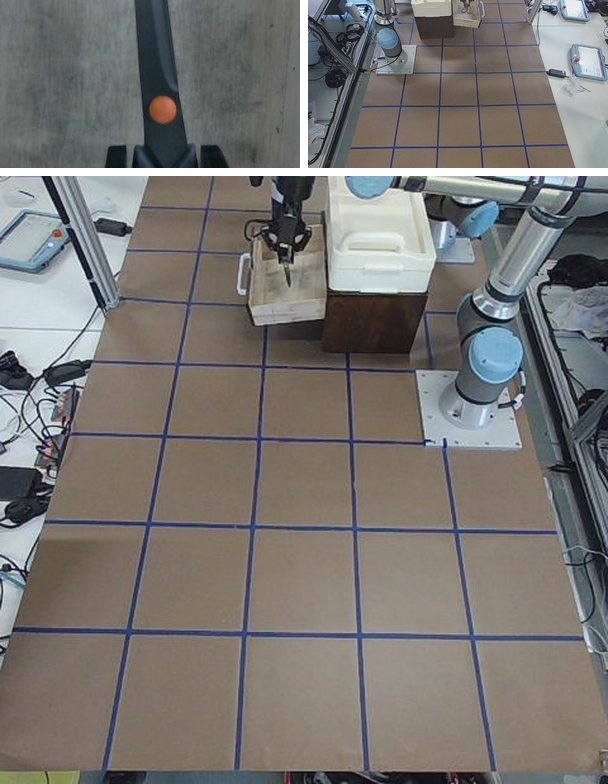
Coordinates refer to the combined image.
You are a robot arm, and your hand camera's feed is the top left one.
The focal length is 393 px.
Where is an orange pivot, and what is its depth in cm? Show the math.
Location: (161, 110)
Edge pixels: (163, 95), (163, 124)
Size in the image = 124 - 95 = 29 px
Real size ~ 1.0 cm
Distance = focal length * real size / size in the image = 393 * 1.0 / 29 = 13.6 cm
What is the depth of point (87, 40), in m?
0.187
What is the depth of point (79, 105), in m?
0.190
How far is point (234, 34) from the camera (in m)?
0.202
